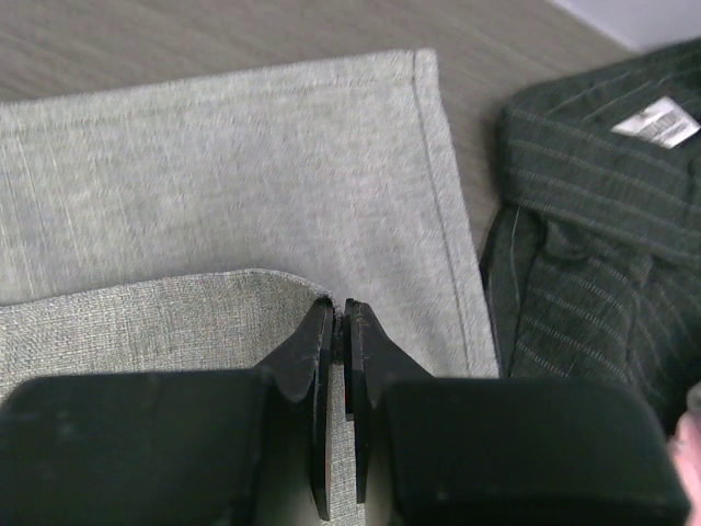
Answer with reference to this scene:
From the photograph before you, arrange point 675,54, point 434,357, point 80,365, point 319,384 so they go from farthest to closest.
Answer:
point 675,54, point 434,357, point 80,365, point 319,384

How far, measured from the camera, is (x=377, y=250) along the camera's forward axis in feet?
0.57

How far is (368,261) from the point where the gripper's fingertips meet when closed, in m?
0.03

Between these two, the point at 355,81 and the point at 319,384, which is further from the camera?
the point at 355,81

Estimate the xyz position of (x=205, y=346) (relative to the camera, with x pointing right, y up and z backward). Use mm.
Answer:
(-53, -30, -154)

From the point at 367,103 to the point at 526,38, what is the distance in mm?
98

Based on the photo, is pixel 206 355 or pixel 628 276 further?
pixel 628 276

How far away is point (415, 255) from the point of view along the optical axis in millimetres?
177

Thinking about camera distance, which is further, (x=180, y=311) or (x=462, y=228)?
(x=462, y=228)

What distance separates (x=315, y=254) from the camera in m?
0.17

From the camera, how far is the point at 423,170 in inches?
7.13

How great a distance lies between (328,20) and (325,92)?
3.5cm

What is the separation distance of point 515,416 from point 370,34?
0.638 feet

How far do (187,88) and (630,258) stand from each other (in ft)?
0.64

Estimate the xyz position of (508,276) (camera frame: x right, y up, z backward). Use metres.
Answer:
(0.065, -0.006, -0.178)

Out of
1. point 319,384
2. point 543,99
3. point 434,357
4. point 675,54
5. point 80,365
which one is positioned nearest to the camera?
point 319,384

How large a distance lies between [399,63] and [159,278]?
0.13 meters

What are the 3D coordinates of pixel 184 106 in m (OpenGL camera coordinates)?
(-0.064, 0.059, -0.162)

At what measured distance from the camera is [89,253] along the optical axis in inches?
5.70

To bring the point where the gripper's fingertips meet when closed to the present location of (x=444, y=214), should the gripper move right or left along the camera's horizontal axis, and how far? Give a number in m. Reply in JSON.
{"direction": "right", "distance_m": 0.041}

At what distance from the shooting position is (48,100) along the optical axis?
0.489 feet

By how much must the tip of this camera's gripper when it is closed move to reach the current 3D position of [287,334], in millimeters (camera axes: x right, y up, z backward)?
(-21, -9, -12)

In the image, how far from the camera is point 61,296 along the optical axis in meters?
0.14

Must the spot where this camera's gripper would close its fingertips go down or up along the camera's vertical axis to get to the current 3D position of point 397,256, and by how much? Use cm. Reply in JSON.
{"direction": "up", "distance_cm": 2.0}

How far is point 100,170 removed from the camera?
0.15 metres

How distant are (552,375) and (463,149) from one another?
4.06 inches

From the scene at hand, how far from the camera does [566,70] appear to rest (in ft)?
0.72
